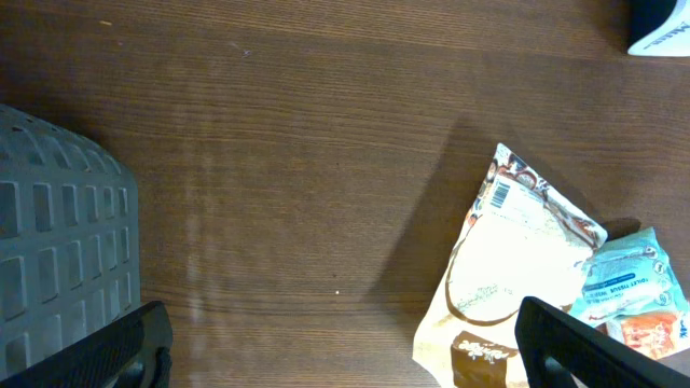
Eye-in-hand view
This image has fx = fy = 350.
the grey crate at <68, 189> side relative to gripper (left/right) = left
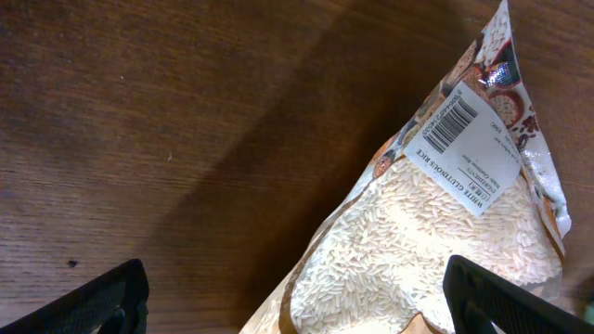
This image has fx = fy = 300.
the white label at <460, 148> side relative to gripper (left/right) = right
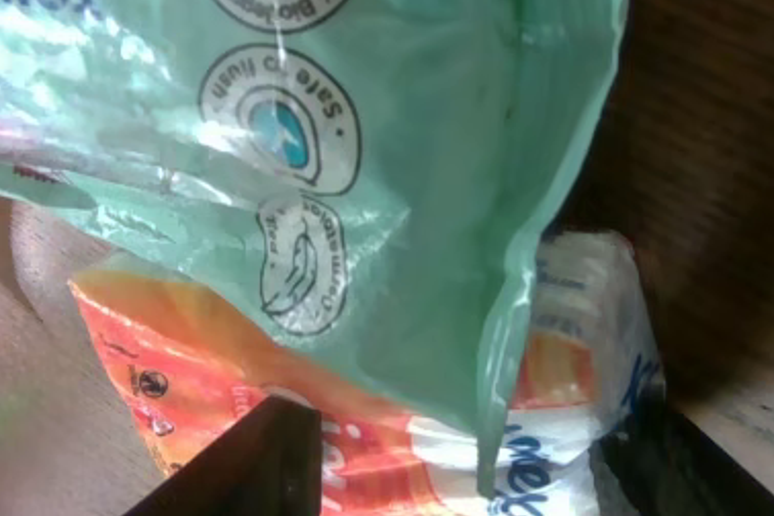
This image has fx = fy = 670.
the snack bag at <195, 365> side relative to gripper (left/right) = left
